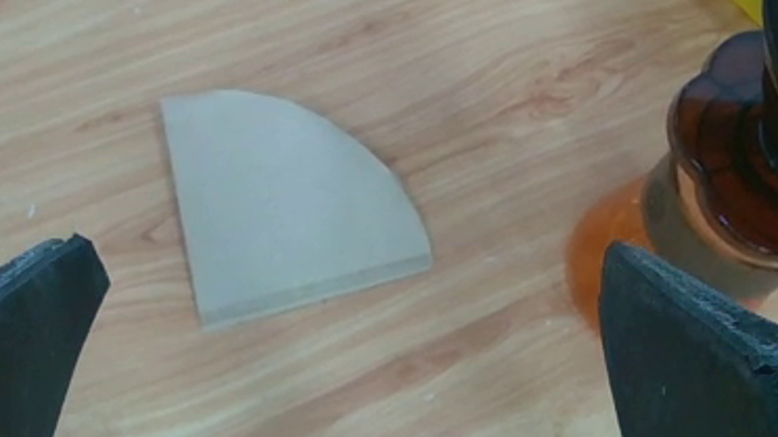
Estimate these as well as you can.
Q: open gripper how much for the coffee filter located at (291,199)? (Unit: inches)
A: About 4.1 inches.
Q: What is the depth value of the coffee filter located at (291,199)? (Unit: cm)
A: About 43.5 centimetres.
